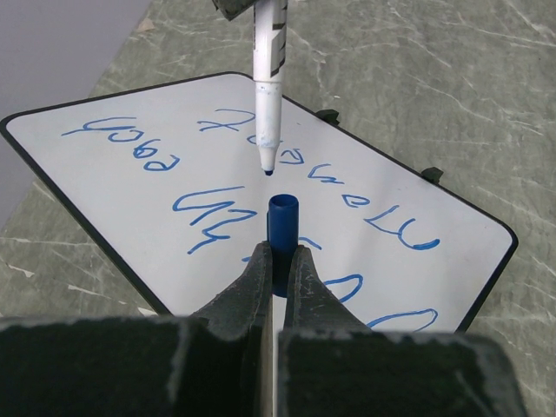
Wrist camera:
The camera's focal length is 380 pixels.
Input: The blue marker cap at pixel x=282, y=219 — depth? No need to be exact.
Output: roughly 13 cm
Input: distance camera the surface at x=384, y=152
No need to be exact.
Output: roughly 45 cm
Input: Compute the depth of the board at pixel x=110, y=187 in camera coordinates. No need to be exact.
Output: roughly 31 cm
